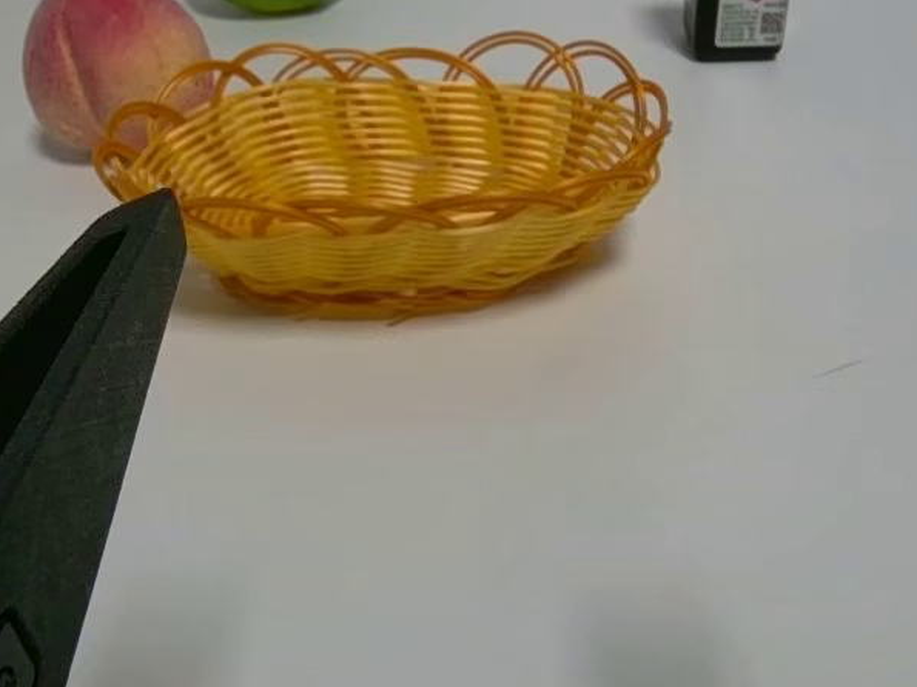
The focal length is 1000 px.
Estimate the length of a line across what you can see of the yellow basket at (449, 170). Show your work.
True span: about 16.8 cm
Opposite edges: (111, 190), (657, 165)
Apparent span = sqrt((657 - 111)^2 + (190 - 165)^2) = 547 px
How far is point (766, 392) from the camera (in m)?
0.294
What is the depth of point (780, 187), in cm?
38.7
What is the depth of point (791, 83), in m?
0.459
